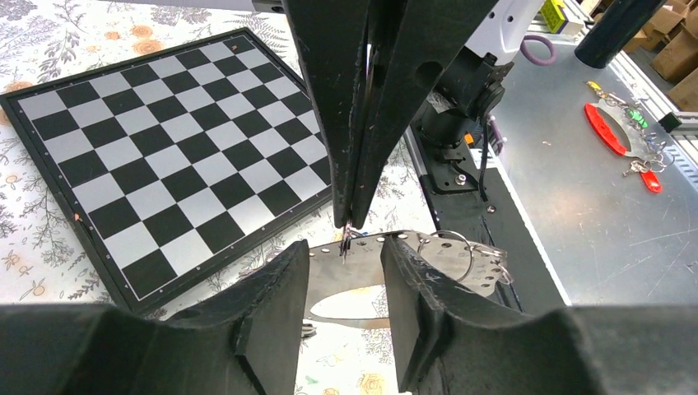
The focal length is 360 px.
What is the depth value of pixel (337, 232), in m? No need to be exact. 0.40 m
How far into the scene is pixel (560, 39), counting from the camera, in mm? 748 mm
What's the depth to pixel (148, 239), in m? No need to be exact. 0.33 m
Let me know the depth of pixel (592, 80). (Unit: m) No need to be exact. 0.68 m
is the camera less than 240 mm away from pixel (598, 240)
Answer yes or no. no
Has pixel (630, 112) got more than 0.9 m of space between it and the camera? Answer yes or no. no
